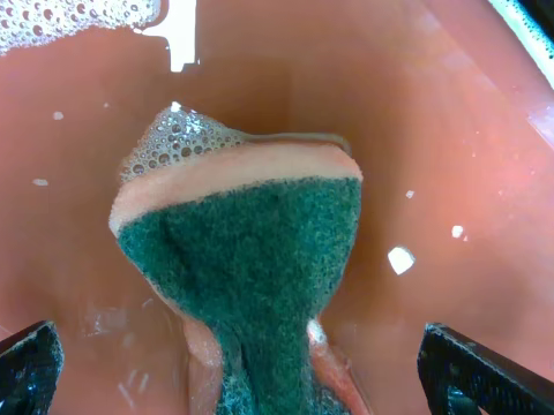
Prompt: Range to the spot at (46, 291) in meters?
Response: 0.094 m

Prompt: What depth would a depth sensor at the camera report for the green-and-pink soapy sponge near (247, 254) in meters?
Response: 0.075 m

Prompt: Which one is closer up, the spot at (538, 284) or the spot at (34, 114)?
Response: The spot at (34, 114)

Prompt: How far into the scene is the spot at (82, 239), counting from the camera in meters?
Response: 0.091 m

Prompt: What distance is the spot at (87, 347) from the camera at in meters?
Response: 0.099 m

Prompt: Camera-to-spot at (79, 195) range in meters?
Response: 0.089 m

Prompt: What's the distance to the spot at (446, 193) from the camera position in meters?
Response: 0.102 m

